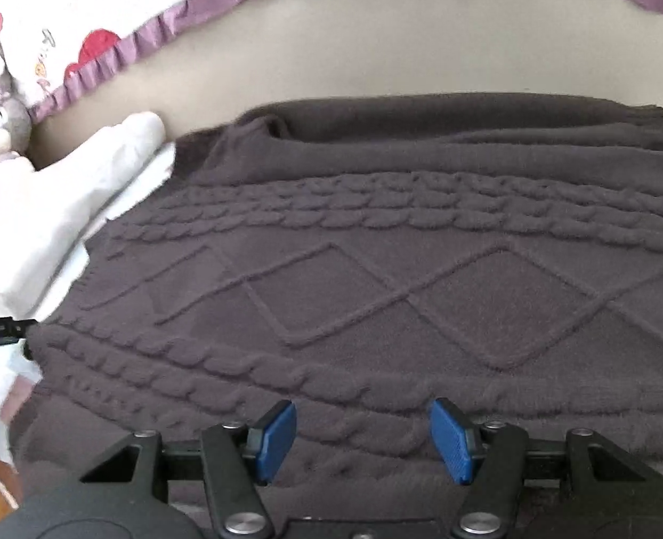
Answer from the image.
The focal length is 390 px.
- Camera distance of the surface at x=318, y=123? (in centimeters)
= 36.4
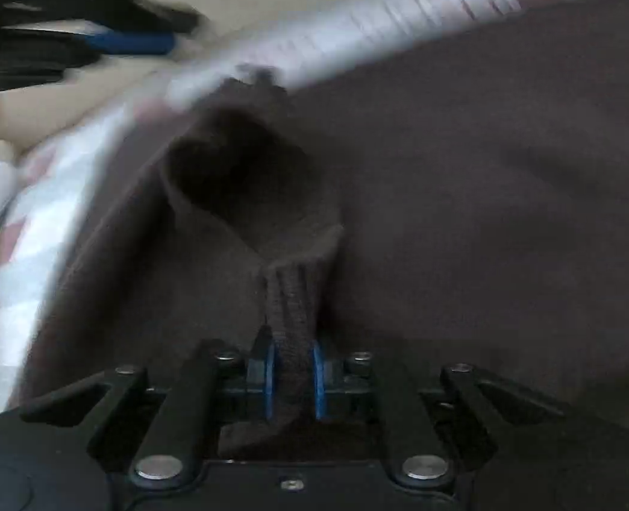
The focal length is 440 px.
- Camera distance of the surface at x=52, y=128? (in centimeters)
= 59.0
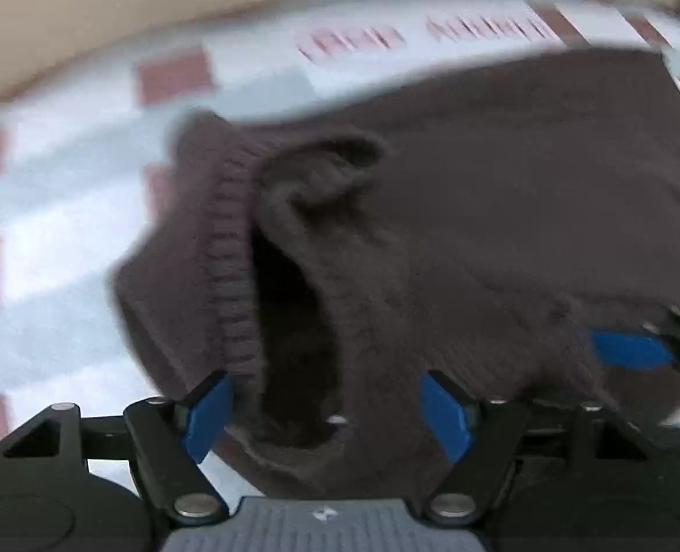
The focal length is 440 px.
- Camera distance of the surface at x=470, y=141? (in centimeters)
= 28.4
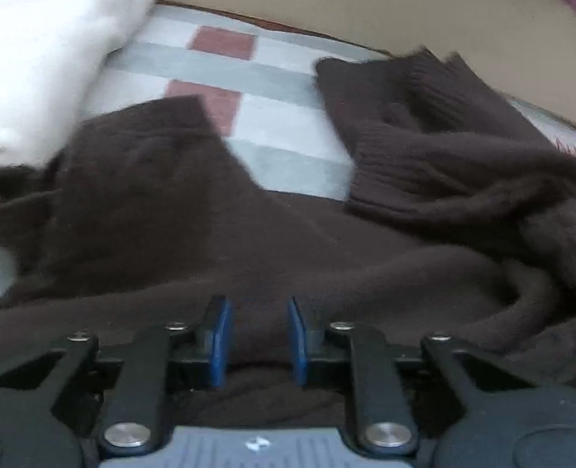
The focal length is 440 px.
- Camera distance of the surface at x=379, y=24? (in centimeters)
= 51.6
